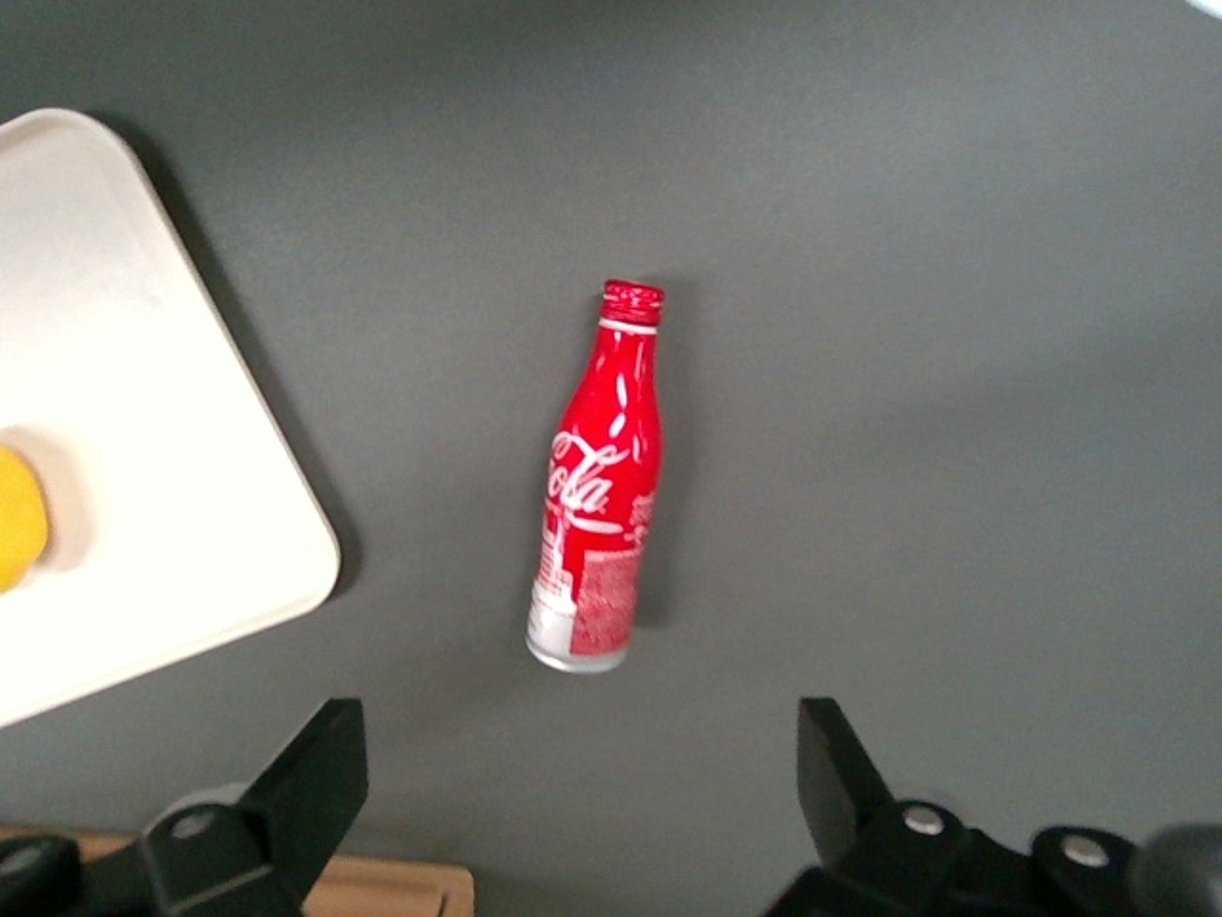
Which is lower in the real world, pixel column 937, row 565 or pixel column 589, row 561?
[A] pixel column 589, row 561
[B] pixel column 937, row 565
[B]
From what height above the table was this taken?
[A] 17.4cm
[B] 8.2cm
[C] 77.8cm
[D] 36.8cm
[D]
